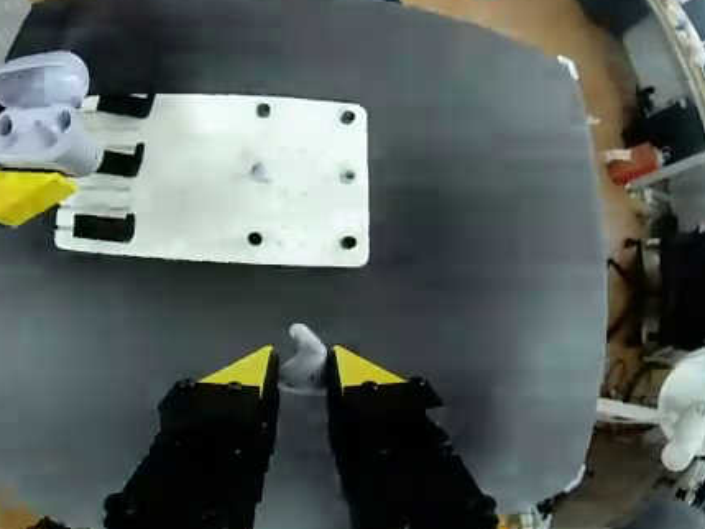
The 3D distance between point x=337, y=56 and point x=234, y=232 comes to 0.218m.
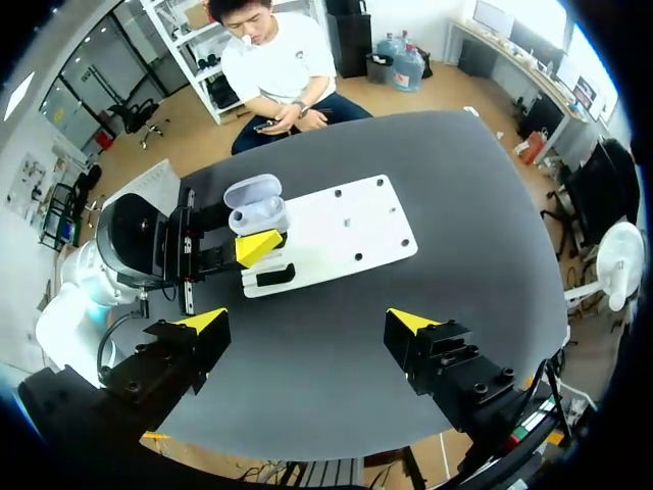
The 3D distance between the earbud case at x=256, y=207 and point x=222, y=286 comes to 0.258m.
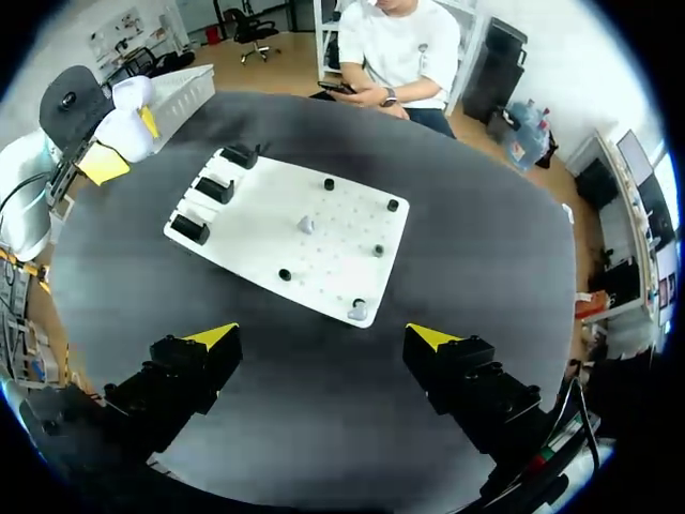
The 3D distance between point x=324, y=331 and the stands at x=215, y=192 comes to 0.208m.
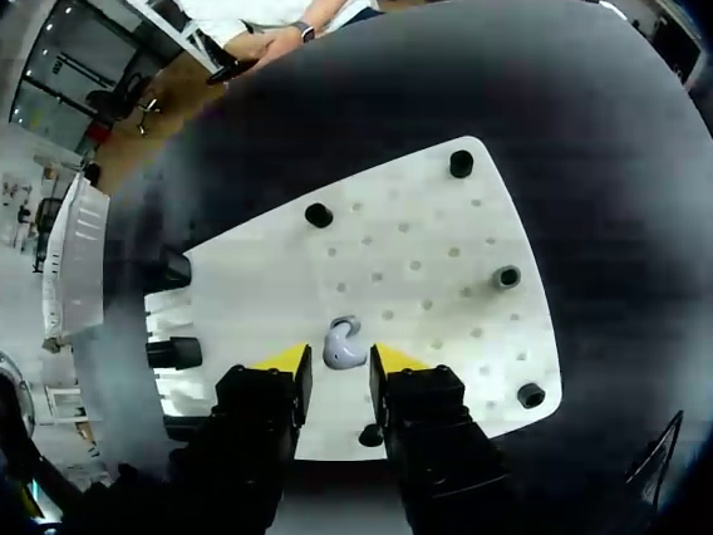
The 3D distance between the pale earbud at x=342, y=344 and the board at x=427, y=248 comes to 0.062m.
